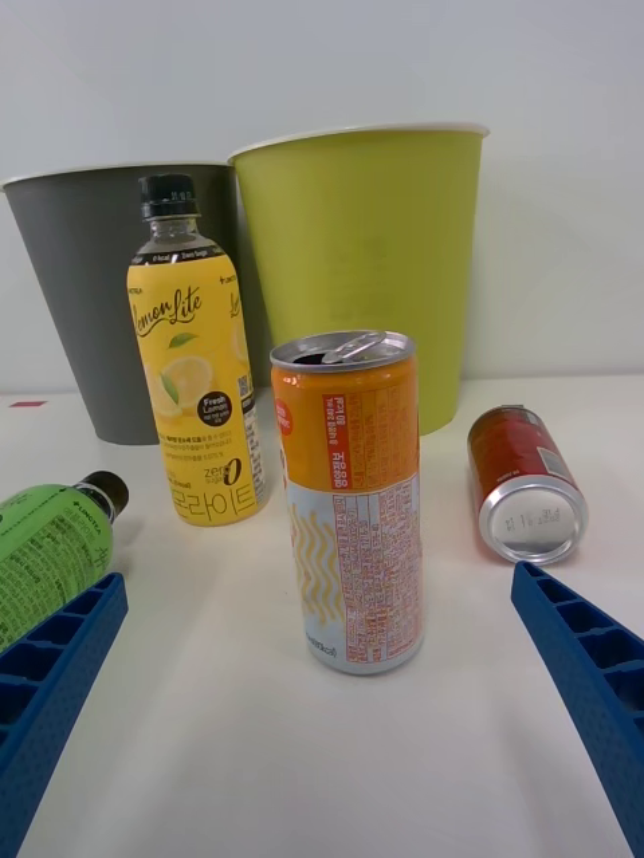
length estimate for the yellow-label bottle near <195, 359> ... 0.205 m
the green-label bottle near <44, 536> distance to camera ... 0.239 m
the green-label bottle near <44, 536> / the yellow-label bottle near <195, 359> distance ... 0.119 m
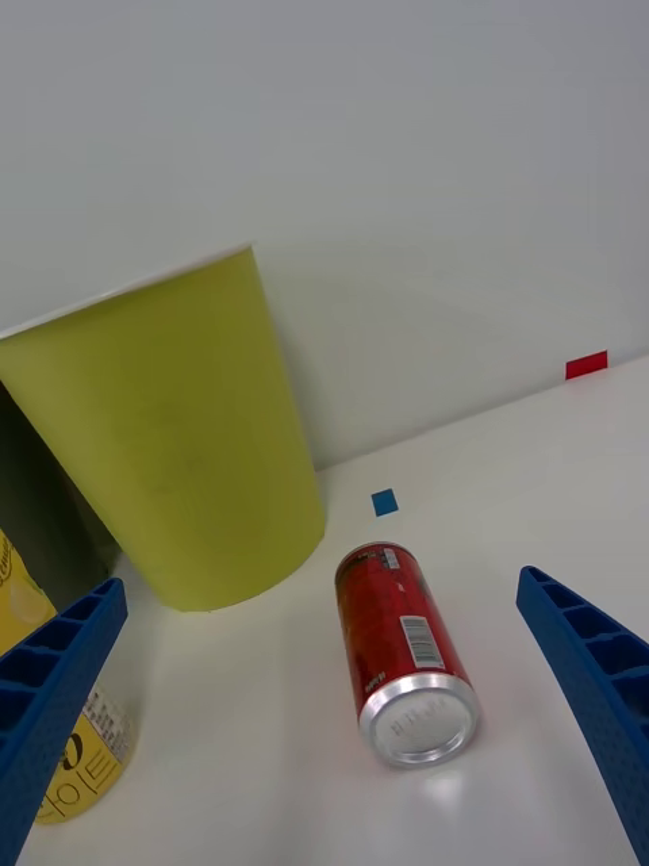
length estimate for the can near <402, 652> ... 0.111 m
the can near <402, 652> distance to camera ... 0.228 m
